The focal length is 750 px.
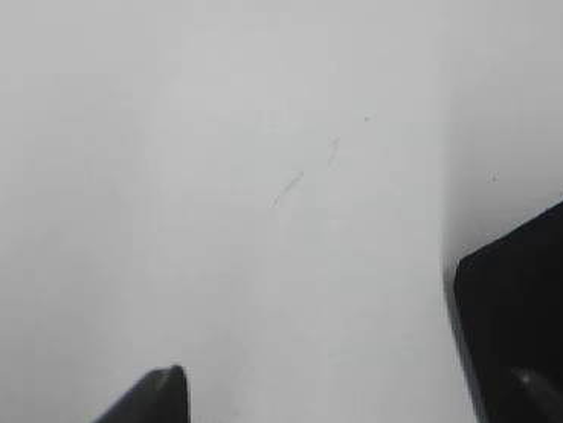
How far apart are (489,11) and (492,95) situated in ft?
0.21

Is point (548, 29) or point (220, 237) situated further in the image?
point (548, 29)

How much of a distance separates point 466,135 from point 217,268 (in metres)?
0.16

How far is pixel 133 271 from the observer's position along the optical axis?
0.30m

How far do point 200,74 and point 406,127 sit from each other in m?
0.11

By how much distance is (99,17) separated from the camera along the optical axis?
0.37m

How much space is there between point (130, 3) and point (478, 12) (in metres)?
0.20

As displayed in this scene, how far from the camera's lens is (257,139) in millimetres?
353

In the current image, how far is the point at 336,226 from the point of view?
0.34 metres

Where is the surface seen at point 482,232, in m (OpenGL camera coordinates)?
(0.098, -0.010, -0.359)

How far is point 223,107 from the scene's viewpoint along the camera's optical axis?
14.11 inches

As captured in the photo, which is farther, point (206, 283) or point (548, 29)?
point (548, 29)

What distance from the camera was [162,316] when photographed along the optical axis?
11.69 inches

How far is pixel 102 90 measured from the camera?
1.149 feet

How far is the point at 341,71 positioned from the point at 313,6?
0.04 m

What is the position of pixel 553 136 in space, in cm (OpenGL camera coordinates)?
(15.0, 4.1, -40.6)

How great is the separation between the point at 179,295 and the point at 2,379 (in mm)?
70

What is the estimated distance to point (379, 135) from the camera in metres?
0.37

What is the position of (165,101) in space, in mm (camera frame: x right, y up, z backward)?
(-54, 51, -354)

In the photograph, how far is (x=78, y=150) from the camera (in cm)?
33.1
